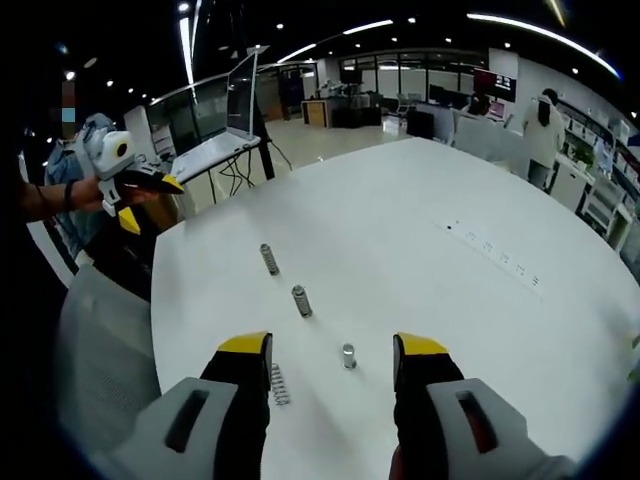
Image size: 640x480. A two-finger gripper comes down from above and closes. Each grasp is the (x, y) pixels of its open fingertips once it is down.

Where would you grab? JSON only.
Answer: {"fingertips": [[289, 308], [316, 299]]}

